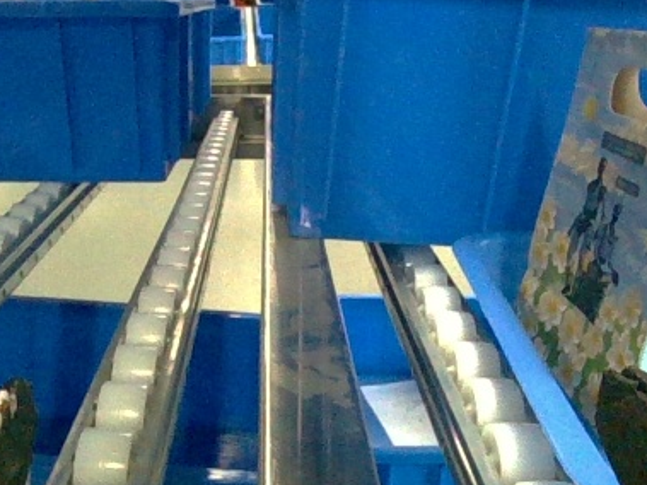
What's the camera depth reading for the conveyor @ 166,315 (centimeters)? Use a full sentence. The range from the camera to the conveyor @ 166,315 is 40.0 cm.
Is the gap between the camera and the surface at 62,125 smaller than 50 cm? True or false? False.
Give me the range from the camera to the surface at 642,113. Report lengths in centimeters. Use a full sentence. The camera sees the surface at 642,113 at a depth of 28.5 cm.
Is the surface at 569,221 farther from the camera than the surface at 246,123? True or false? False.
How far into the scene is the surface at 81,108, counting from the camera (centimeters)? Use a full sentence. The estimated depth of the surface at 81,108 from the camera is 61.9 cm.
